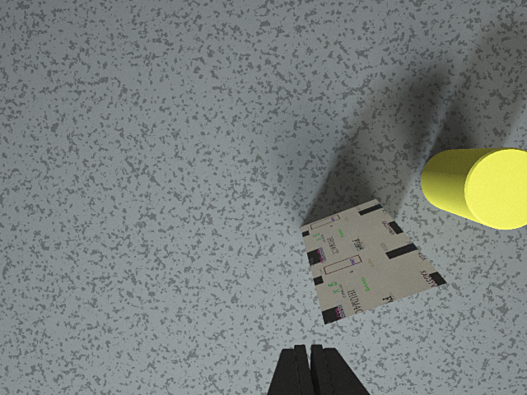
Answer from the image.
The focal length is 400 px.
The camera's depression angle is 82°.
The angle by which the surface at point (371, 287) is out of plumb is 14°.
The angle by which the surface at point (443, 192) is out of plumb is 0°.
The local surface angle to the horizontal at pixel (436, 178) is 90°.
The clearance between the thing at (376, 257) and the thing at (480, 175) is 37 millimeters.
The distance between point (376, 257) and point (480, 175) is 79 millimeters.
